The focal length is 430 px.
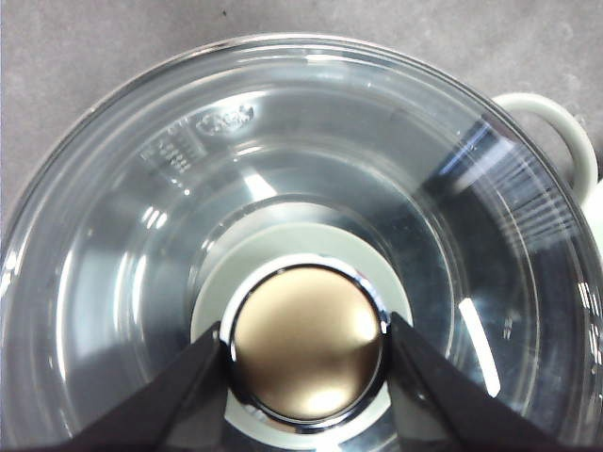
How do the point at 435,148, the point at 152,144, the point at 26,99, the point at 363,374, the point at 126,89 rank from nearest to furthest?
the point at 363,374 < the point at 126,89 < the point at 152,144 < the point at 435,148 < the point at 26,99

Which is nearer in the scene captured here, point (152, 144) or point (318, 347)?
point (318, 347)

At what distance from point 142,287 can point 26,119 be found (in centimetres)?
17.8

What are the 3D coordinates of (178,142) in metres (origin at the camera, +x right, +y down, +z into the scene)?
(-0.063, -0.039, 0.201)

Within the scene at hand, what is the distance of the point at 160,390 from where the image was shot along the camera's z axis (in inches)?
3.34

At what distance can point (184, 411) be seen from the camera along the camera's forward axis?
0.079 metres

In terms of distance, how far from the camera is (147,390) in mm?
85

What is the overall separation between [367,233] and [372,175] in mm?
37

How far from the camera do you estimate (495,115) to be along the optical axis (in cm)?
18.6

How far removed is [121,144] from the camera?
0.182 meters

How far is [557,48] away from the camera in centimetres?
34.1

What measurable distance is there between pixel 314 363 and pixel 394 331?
0.022 m

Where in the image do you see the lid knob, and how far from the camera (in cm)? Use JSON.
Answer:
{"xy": [306, 378], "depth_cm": 11.2}

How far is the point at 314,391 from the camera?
0.112 meters

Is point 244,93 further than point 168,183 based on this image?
No

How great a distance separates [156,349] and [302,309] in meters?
0.163

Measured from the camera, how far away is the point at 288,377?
0.111 metres

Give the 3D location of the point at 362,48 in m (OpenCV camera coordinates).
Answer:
(0.021, -0.076, 0.184)
